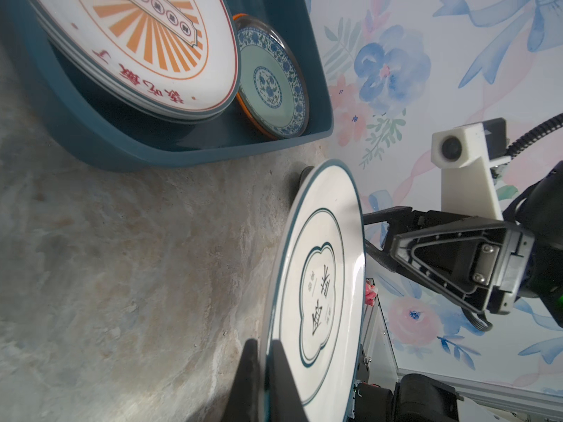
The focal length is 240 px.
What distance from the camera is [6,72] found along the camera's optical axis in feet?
0.411

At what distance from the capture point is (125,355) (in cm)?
15.0

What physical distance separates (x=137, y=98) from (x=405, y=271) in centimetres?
26.5

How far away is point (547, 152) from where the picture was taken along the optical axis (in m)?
0.442

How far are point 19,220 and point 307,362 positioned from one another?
177 mm

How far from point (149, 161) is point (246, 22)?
26.6cm

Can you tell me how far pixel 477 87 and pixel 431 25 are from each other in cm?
13.8

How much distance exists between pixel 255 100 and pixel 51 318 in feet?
0.895

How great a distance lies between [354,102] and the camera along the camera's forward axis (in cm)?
55.8

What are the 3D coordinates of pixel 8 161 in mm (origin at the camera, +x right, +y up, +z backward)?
(-149, 26, -121)

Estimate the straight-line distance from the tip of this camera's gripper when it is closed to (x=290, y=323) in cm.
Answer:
2.8

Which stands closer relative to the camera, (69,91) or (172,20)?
(69,91)

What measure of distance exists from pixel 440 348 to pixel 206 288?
689mm

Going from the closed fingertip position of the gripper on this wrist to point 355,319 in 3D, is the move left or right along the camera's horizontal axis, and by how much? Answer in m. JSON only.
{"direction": "right", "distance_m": 0.066}

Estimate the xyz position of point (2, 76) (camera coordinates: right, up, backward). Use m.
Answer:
(-0.156, 0.071, -0.124)

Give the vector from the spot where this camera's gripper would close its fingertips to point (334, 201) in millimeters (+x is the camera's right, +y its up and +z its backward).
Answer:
(41, 58, -68)

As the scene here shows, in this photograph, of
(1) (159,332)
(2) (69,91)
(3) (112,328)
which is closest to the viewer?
(2) (69,91)

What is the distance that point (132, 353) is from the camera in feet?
0.505

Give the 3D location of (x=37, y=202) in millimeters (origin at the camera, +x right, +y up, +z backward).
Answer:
(-140, 5, -127)

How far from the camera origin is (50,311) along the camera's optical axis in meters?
0.124

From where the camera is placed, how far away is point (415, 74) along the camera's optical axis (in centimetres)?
49.5

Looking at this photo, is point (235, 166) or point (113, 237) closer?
point (113, 237)

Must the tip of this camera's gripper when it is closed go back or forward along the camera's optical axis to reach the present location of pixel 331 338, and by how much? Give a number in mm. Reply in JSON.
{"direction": "forward", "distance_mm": 78}

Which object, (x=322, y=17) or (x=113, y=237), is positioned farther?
(x=322, y=17)

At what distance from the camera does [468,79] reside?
18.23 inches

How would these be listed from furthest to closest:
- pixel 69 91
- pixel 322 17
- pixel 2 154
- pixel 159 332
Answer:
pixel 322 17, pixel 159 332, pixel 2 154, pixel 69 91

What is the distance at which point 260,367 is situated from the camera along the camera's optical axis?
0.247 feet
